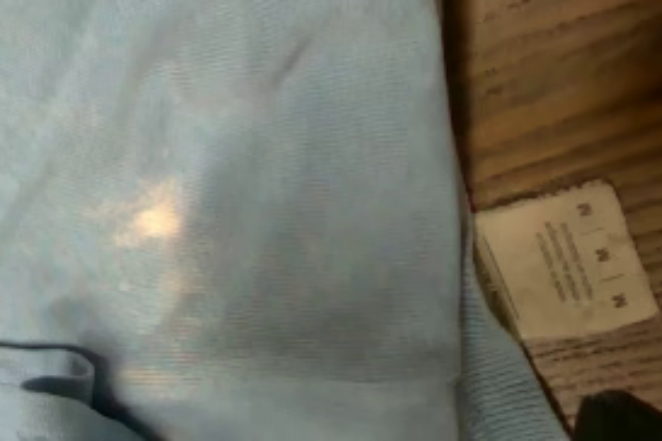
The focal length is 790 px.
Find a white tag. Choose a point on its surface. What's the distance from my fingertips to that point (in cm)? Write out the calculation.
Where the fingertips would meet: at (243, 430), depth ≈ 9.5 cm
White tag: at (561, 270), depth ≈ 13.9 cm
Ahead = object depth − fingertip depth = 13.9 − 9.5 = 4.4 cm
Right of the fingertips ≈ 5.6 cm
Down from the fingertips ≈ -1.2 cm
Total distance = √(ahead² + right² + down²) = √(4.4² + 5.6² + (-1.2)²) = 7.2 cm
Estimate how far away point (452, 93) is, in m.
0.14
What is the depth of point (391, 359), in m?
0.15
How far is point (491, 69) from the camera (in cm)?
13.3
